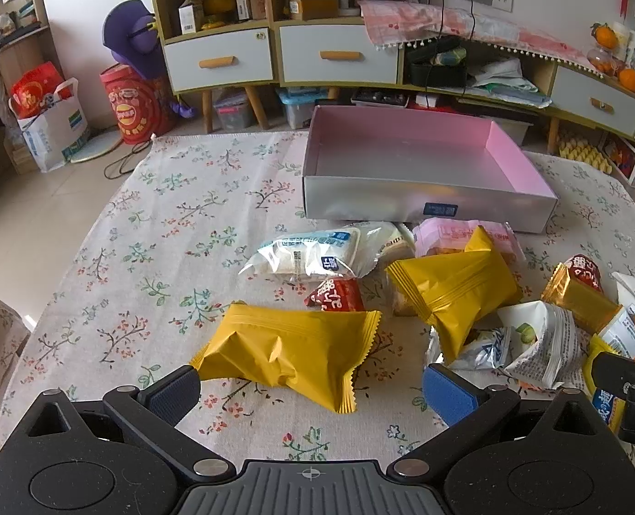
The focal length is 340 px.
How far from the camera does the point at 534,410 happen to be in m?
0.077

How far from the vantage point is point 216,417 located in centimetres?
20.0

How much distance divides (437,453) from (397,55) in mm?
1090

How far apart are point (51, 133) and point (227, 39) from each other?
35.78 inches

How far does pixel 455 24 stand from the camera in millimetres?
804

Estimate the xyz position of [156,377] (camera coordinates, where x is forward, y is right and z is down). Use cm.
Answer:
(22.3, -12.0, 8.7)

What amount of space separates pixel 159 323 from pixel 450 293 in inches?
8.70

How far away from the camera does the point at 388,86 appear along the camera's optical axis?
982 millimetres

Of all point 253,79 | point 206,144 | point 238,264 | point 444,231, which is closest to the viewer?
point 444,231

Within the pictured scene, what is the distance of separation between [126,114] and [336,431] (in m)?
1.383

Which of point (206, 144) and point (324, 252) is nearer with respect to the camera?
point (324, 252)

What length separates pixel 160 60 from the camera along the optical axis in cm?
98.9

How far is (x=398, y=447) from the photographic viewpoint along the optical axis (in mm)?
182

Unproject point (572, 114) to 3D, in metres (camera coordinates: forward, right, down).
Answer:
(0.894, 0.905, -0.536)

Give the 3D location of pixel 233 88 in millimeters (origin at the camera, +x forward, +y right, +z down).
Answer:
(1115, -300, -623)

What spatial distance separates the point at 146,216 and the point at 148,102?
3.439 feet

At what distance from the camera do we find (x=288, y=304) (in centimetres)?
26.4

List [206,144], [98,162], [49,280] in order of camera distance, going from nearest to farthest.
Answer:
[206,144], [49,280], [98,162]

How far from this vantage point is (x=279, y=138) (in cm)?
45.5

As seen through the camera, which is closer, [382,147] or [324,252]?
[324,252]

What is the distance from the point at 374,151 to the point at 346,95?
0.779 meters

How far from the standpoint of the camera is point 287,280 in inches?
11.09

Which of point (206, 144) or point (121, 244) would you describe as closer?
point (121, 244)
